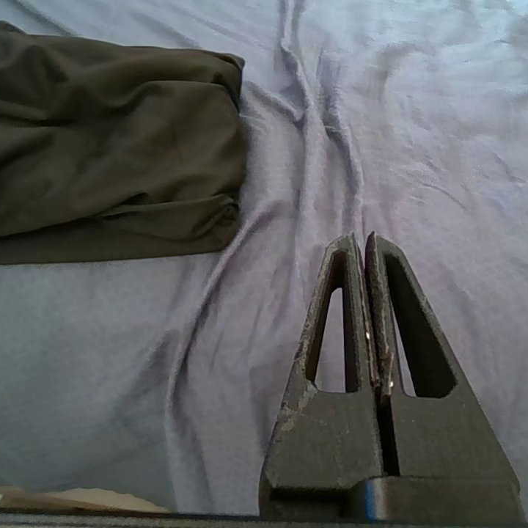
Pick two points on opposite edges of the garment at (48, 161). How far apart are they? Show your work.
Actual span ~ 15.6 cm
Edge pixels: (48, 36), (48, 262)
Apparent span = 262 - 36 = 226 px
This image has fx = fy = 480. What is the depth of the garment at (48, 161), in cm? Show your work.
Distance from the camera = focal length * actual span / apparent span = 480 * 15.6 / 226 = 33.1 cm
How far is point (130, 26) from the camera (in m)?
0.563
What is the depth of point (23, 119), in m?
0.313
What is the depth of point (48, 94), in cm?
31.0
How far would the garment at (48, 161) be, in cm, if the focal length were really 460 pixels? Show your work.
Distance from the camera = focal length * actual span / apparent span = 460 * 15.6 / 226 = 31.8 cm
